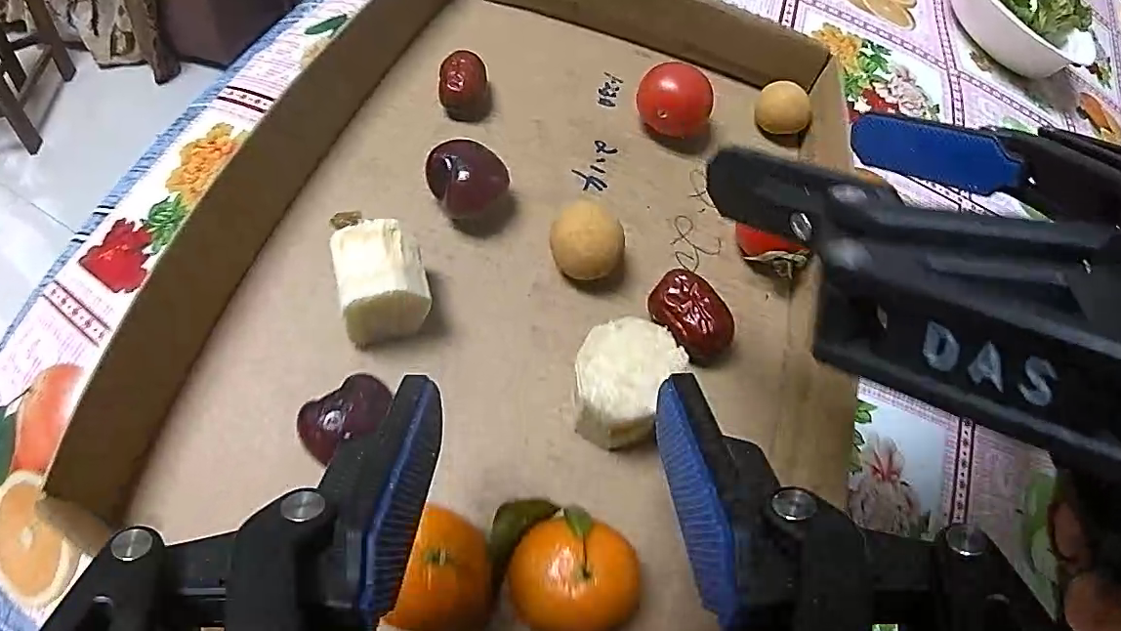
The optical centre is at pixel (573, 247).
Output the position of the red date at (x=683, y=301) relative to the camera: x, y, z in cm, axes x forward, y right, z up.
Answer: (19.0, 4.4, -2.2)
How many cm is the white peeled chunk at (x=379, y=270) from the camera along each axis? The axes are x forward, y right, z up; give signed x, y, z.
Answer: (17.0, -4.9, -1.0)
